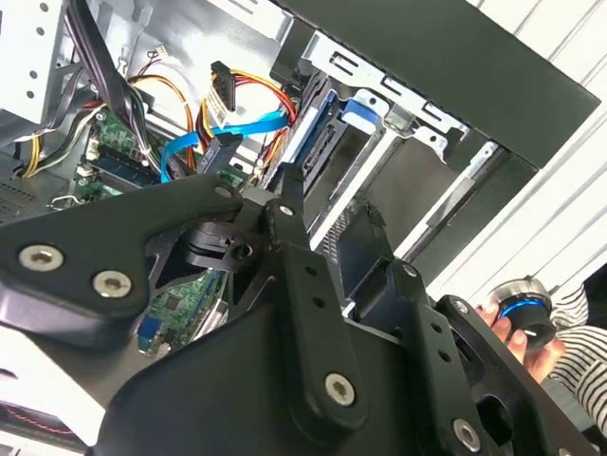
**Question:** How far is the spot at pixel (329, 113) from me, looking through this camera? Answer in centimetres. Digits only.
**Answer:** 18.9

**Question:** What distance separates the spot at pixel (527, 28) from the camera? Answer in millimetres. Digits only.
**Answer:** 301

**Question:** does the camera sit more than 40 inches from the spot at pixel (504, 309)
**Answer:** no

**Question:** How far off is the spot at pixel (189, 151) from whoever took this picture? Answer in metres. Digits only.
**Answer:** 0.306

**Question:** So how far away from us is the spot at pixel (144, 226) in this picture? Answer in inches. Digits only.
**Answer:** 3.2

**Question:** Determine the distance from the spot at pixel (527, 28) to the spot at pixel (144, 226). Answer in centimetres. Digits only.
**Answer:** 34.8

